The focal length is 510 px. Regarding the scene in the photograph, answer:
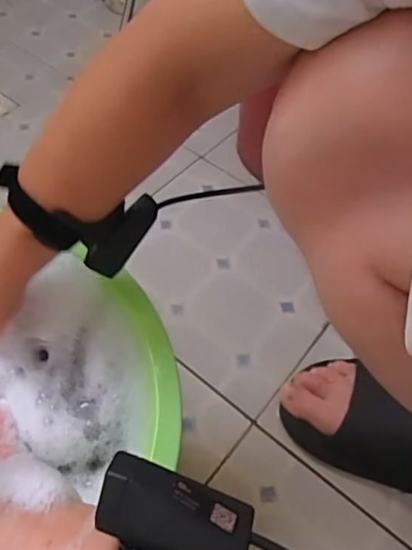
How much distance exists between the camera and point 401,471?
22.07 inches

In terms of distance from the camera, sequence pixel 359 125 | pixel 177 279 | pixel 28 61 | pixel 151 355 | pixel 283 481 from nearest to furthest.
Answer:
1. pixel 359 125
2. pixel 151 355
3. pixel 283 481
4. pixel 177 279
5. pixel 28 61

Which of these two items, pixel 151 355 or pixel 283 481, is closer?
pixel 151 355

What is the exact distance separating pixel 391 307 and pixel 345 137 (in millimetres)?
89

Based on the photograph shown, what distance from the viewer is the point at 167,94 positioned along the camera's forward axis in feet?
0.943

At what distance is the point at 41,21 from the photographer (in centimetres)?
94.5

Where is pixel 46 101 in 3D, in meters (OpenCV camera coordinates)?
(-0.270, -0.293, 0.822)

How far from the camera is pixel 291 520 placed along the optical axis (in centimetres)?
51.3

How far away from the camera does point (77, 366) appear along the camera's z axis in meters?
0.419

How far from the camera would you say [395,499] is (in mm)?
548

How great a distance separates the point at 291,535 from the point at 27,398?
0.285 meters

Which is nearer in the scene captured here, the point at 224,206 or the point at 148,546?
the point at 148,546

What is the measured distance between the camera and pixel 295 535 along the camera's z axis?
1.658 feet

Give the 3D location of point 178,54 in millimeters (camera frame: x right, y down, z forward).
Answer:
(-15, -116, 265)

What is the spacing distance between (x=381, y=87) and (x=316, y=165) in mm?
43

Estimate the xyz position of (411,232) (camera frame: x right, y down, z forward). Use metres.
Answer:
(0.088, -0.019, 0.238)

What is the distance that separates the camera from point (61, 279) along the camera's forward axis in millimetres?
438

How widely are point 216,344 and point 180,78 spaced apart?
39.2 cm

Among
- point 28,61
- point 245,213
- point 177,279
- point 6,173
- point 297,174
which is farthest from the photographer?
point 28,61

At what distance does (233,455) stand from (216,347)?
124mm

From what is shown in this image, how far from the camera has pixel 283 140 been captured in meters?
0.246

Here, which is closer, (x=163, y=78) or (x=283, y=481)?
(x=163, y=78)

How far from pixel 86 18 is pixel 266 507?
940mm
